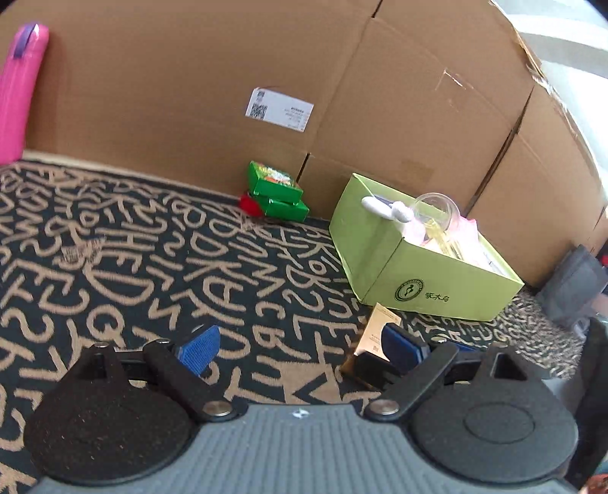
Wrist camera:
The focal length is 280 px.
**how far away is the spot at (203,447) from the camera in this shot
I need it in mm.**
About 44 mm

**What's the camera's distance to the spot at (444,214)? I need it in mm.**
About 425 mm

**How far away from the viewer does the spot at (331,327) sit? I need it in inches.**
About 9.8 in

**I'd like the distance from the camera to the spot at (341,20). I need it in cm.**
About 25.6 cm

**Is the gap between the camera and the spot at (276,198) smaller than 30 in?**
Yes

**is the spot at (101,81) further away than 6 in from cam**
Yes

